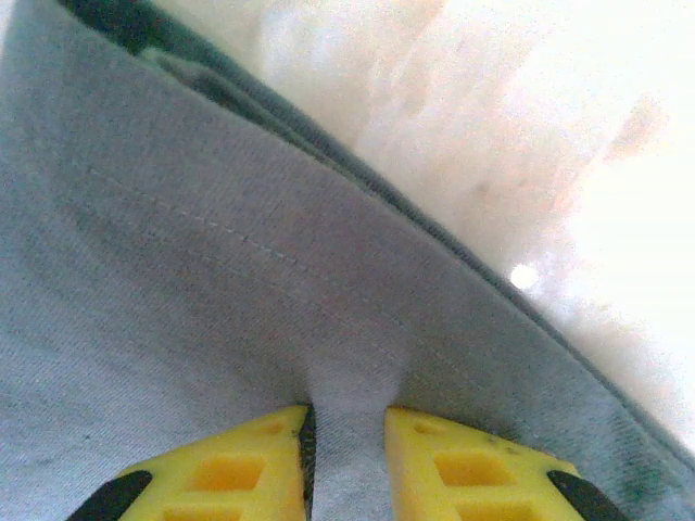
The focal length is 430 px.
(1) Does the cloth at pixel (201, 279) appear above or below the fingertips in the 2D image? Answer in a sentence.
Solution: In the 2D image, the cloth at pixel (201, 279) is above the fingertips.
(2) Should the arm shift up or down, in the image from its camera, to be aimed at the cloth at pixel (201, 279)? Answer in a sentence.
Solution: That's a move up.
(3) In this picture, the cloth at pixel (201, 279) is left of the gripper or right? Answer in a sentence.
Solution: I'm going with left.
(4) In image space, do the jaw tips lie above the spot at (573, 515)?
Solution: Yes.
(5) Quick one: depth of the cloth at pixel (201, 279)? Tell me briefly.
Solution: 0.080 m.
